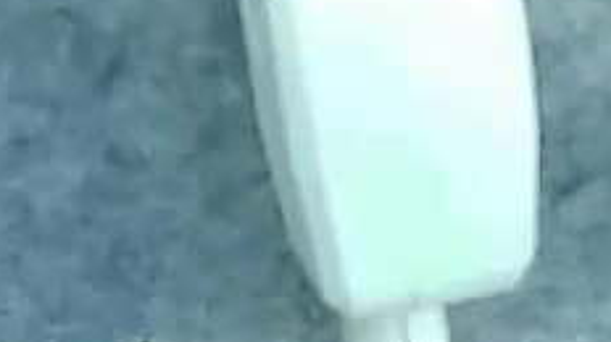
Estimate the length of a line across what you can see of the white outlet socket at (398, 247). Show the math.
Physical span ≈ 2.1 cm
Edge pixels: (302, 260), (537, 230)
Span in the image = √((537 - 302)² + (260 - 230)²) = 237 px
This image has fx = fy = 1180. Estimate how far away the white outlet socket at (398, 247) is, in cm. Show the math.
Distance = focal length × physical span / span in the image = 1180 × 2.1 / 237 = 10.5 cm
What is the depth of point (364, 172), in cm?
10.4
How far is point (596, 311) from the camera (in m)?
0.130
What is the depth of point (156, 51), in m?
0.128
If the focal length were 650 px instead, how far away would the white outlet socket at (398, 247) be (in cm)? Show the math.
Distance = focal length × physical span / span in the image = 650 × 2.1 / 237 = 5.8 cm
